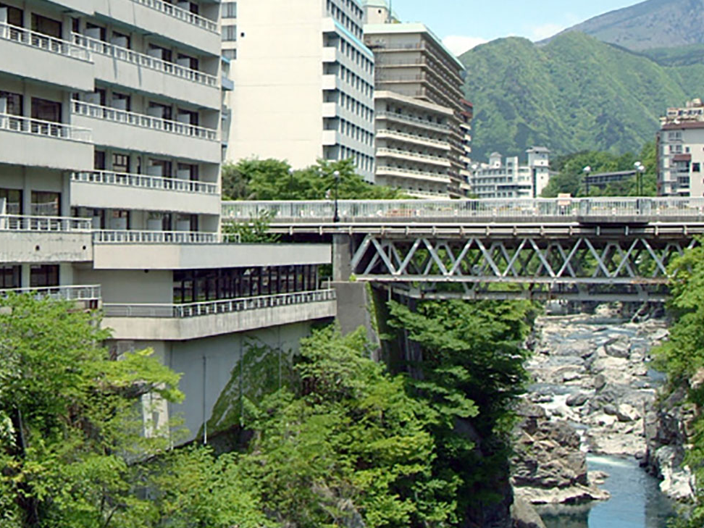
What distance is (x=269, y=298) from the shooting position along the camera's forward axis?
50111mm

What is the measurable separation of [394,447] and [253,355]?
7575 millimetres

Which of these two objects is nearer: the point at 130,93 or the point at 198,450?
the point at 198,450

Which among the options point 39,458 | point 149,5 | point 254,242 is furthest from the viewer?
point 254,242

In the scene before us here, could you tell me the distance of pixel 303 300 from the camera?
179ft

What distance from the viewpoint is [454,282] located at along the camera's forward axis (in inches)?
2471

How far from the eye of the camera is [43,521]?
31508 mm

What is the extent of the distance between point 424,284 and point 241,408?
20.3 m

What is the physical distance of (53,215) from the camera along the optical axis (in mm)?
42480

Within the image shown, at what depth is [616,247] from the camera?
59964 millimetres

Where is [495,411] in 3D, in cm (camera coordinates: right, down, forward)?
(776, 794, 6553)

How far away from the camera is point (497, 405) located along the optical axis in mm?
65648

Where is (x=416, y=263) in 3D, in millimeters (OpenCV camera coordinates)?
(3799, -58, 70712)

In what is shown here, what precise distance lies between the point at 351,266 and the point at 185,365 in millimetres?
20014

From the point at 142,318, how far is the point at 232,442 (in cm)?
816

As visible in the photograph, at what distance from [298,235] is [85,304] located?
23.4m

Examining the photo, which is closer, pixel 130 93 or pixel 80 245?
pixel 80 245

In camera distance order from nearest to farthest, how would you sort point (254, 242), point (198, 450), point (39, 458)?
1. point (39, 458)
2. point (198, 450)
3. point (254, 242)

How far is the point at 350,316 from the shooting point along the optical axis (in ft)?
194

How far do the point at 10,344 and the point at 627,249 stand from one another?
145 ft

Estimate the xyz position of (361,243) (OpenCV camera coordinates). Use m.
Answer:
(0.46, -1.08, 63.11)

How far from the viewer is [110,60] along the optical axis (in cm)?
4681

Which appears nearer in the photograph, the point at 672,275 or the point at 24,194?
the point at 24,194
